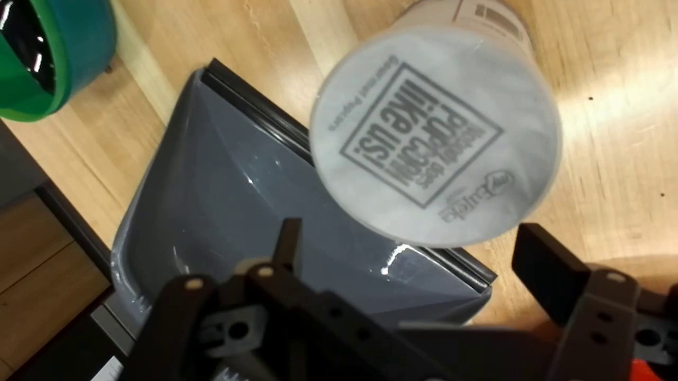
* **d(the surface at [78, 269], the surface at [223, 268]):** 223 cm
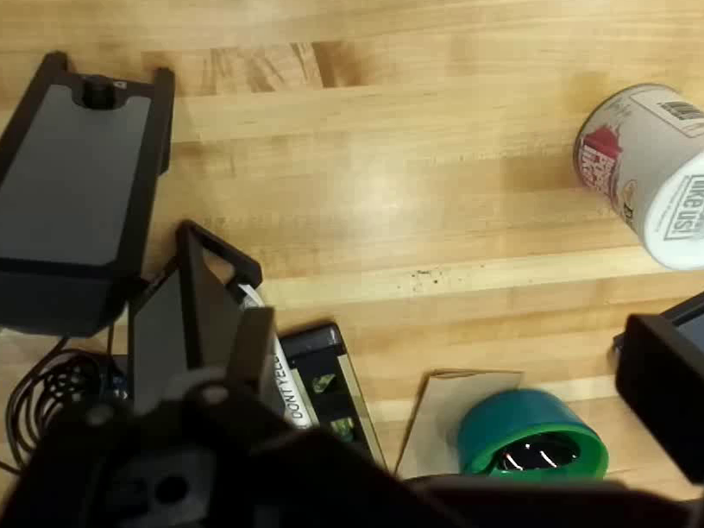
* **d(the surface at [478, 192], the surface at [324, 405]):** 21 cm
